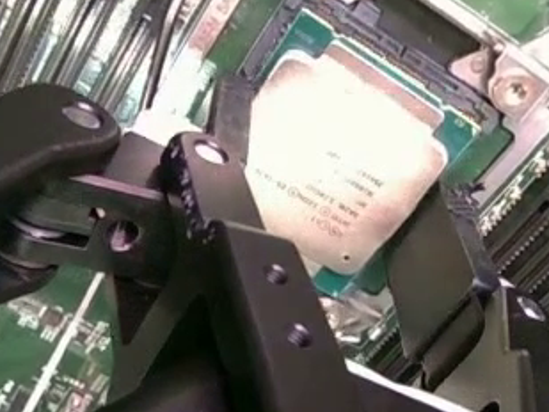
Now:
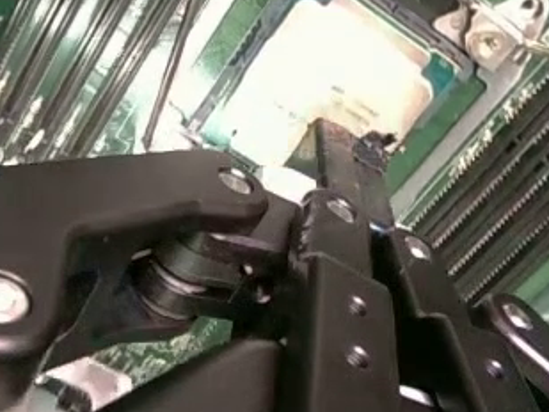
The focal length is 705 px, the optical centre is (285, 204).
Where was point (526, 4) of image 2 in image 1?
out of view
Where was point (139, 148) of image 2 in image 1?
hidden
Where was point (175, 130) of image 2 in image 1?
hidden
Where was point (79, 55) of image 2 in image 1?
hidden
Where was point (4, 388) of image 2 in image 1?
on the gripper
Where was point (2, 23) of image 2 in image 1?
out of view
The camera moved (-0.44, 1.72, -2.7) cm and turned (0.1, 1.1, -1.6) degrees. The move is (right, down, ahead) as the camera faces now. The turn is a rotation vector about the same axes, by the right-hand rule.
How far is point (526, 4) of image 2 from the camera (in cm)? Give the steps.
In image 1: out of view, so can't triangulate
Estimated depth ≈ 17.1 cm
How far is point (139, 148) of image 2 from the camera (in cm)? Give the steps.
In image 1: hidden, so can't triangulate
Estimated depth ≈ 19.3 cm
